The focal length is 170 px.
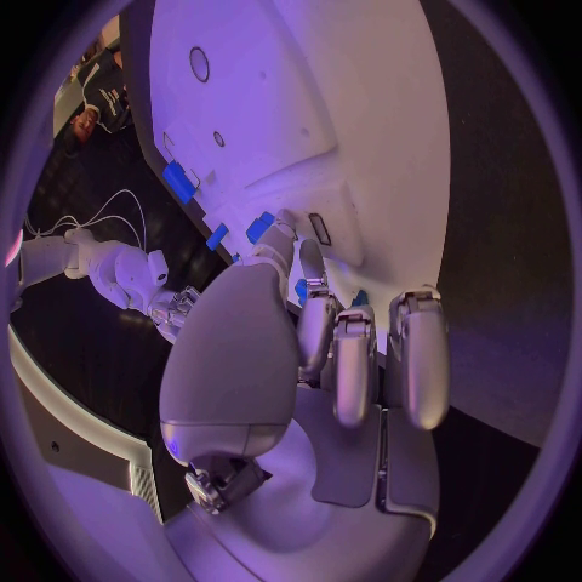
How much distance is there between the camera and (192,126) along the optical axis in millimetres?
118

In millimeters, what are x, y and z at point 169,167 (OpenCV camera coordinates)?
(-196, -155, 186)

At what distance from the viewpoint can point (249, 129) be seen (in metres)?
0.082

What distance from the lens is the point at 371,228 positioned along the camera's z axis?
93mm

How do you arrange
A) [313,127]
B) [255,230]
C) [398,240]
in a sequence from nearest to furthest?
1. [313,127]
2. [398,240]
3. [255,230]

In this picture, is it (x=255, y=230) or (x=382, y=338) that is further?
(x=382, y=338)

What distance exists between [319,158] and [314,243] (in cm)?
5.2

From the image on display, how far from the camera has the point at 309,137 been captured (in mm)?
67

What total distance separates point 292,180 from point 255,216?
0.252 ft

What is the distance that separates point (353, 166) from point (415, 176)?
0.031 m

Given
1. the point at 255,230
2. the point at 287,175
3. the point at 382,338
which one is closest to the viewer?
the point at 287,175

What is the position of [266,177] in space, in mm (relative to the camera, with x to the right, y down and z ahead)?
(-23, -74, 122)

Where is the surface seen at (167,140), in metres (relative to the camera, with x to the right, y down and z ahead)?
(-0.143, -0.137, 0.123)

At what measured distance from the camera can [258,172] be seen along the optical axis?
110 mm

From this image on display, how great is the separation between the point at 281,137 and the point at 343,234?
0.061m

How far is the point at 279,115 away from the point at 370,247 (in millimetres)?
86

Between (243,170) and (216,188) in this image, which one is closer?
(243,170)

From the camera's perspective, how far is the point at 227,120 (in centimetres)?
8.6

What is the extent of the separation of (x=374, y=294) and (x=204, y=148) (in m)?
0.210

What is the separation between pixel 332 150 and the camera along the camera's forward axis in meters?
0.073

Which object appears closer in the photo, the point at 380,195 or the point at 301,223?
the point at 380,195

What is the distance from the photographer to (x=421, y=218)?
0.215 feet

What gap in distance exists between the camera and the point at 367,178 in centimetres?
7.2
